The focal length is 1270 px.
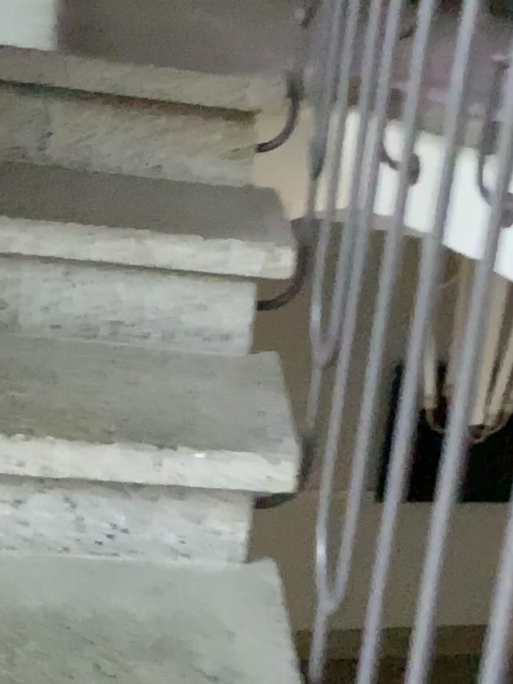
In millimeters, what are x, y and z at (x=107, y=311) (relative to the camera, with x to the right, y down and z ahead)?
(-193, -40, 1664)

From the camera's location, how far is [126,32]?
2243mm

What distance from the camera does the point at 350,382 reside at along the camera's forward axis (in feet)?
3.93

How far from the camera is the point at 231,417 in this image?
1501 mm

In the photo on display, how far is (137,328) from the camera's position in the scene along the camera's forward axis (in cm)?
167

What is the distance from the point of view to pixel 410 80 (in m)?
1.17

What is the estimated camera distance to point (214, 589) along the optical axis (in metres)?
1.42

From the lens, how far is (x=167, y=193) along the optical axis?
68.2 inches

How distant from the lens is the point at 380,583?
3.43 feet

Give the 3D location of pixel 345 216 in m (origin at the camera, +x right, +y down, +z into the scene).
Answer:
(0.09, -0.13, 1.32)

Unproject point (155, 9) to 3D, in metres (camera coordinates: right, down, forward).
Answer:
(-0.19, -0.62, 2.38)

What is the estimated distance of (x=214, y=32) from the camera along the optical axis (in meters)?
2.26
